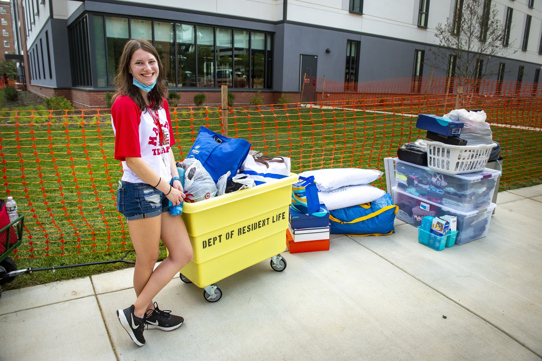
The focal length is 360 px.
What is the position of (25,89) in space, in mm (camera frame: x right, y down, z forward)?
(-27733, -10233, 40062)

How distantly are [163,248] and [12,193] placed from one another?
289 cm

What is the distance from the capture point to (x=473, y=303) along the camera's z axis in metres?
2.75

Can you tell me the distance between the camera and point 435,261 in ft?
11.1

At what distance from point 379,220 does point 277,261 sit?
54.0 inches

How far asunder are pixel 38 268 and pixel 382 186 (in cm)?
439

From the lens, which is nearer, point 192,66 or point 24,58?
point 192,66

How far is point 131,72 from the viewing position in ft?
6.53

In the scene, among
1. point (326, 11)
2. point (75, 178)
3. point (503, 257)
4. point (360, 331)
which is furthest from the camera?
point (326, 11)

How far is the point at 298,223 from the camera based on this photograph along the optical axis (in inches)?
133

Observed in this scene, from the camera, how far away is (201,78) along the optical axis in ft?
50.7

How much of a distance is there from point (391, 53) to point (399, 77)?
1569mm

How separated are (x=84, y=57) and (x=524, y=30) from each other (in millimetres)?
32140

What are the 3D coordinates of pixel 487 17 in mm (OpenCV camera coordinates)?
(11339, -8505, 18594)

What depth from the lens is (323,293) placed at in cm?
284

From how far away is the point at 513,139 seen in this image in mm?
9102

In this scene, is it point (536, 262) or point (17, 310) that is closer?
point (17, 310)

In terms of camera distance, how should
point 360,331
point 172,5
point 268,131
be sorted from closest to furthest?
1. point 360,331
2. point 268,131
3. point 172,5

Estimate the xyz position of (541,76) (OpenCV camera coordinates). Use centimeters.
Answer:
(2425, -931, 3188)

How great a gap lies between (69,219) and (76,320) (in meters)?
2.03

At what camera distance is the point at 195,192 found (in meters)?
2.33

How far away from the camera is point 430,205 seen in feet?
13.0

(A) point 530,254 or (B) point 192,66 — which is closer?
(A) point 530,254
